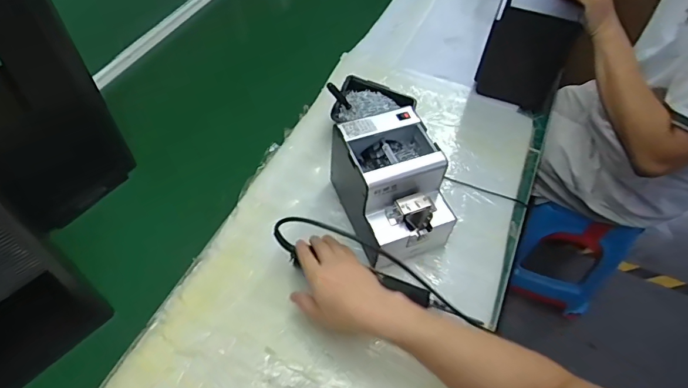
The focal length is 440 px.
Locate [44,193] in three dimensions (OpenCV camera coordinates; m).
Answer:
(-0.459, 0.000, 0.667)

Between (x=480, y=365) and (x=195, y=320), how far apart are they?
0.375 meters

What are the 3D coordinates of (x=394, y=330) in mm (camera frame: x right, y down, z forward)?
(56, 153, 489)

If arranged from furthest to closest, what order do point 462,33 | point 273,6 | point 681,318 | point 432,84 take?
point 273,6 → point 681,318 → point 462,33 → point 432,84

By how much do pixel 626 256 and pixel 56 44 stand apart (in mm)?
1645

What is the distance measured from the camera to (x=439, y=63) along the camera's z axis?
95.7cm

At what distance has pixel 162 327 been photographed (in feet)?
1.941

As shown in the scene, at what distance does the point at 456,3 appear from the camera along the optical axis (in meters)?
1.147

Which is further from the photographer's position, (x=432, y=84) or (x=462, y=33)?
(x=462, y=33)

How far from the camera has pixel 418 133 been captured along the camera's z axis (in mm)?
657

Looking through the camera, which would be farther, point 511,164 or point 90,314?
point 511,164

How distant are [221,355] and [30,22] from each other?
1.539ft

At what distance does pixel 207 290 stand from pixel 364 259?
23.2 cm

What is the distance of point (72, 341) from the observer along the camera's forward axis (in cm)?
56.4

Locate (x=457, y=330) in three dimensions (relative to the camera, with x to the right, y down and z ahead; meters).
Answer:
(0.126, 0.153, 0.487)

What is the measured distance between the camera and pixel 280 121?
0.840 metres

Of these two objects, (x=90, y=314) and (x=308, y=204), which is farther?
(x=308, y=204)

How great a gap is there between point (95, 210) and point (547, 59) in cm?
91.6

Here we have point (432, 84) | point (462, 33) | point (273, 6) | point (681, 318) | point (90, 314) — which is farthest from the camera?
point (273, 6)

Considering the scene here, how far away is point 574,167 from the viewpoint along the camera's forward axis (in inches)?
40.02

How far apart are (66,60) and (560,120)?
3.356 ft

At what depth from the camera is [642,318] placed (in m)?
1.272

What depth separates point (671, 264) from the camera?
1.392m
